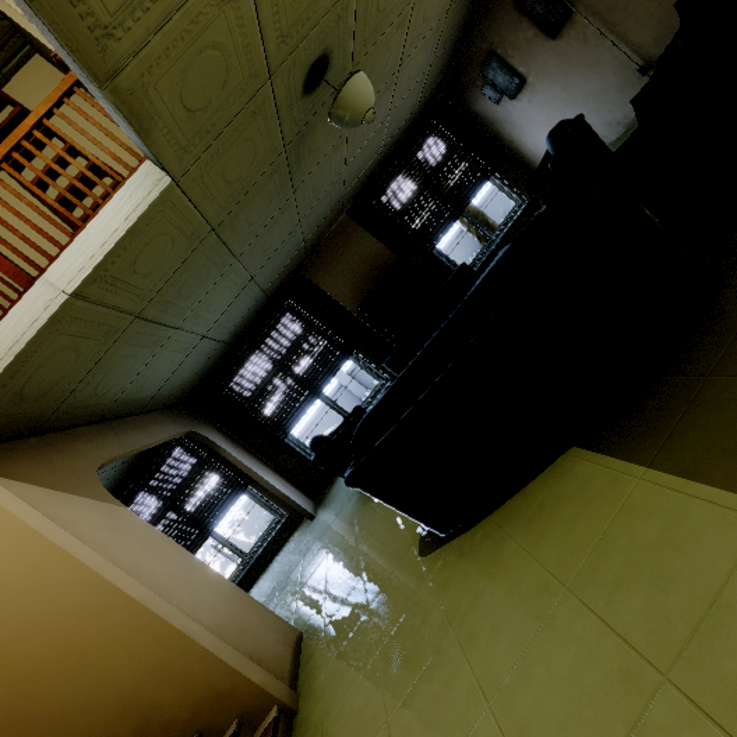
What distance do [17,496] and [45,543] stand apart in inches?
18.3

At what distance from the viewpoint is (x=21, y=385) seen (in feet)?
10.5

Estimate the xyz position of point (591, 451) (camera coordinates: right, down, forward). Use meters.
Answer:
(1.05, 0.39, 2.07)

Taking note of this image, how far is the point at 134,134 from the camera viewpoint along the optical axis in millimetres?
2501

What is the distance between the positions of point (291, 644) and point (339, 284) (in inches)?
222

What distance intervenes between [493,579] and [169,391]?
5472 millimetres

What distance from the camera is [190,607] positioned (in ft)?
10.7

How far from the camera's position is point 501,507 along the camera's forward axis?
2.44 meters

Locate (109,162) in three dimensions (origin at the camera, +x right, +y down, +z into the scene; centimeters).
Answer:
(-281, -225, 493)

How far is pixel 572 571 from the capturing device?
169 centimetres

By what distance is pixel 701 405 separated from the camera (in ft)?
5.43

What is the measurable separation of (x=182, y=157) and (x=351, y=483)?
233 cm

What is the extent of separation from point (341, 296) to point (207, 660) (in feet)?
19.4

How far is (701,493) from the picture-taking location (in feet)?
4.65

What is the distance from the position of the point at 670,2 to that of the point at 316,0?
4280 millimetres

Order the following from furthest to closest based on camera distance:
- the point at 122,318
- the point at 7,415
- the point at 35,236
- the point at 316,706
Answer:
the point at 35,236 > the point at 122,318 > the point at 7,415 > the point at 316,706

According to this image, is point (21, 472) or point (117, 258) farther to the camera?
point (21, 472)

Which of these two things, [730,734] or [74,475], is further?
[74,475]

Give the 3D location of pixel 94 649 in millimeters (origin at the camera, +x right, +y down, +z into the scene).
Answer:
(-1690, 1737, 2901)

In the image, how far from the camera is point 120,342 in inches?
158

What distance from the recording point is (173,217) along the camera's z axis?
3.32 metres

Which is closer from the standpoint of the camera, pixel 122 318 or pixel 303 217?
pixel 122 318

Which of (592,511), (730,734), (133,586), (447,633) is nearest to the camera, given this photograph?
(730,734)
